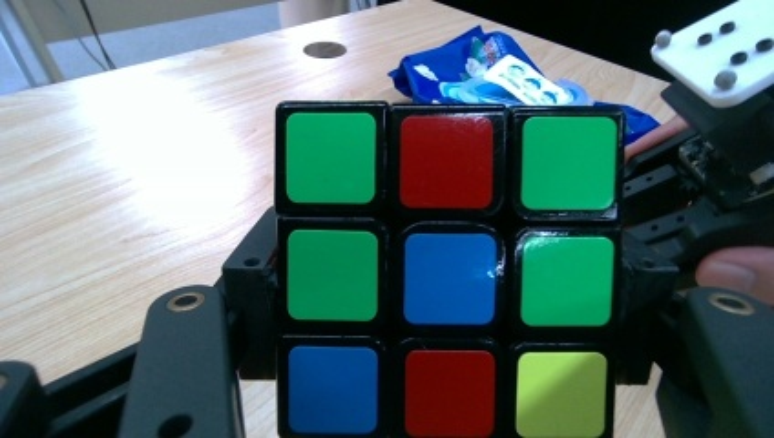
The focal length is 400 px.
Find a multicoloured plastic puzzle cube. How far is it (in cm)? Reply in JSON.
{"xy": [448, 203], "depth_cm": 7.1}
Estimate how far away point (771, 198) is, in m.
0.149
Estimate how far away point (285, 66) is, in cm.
41.6
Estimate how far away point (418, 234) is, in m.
0.072
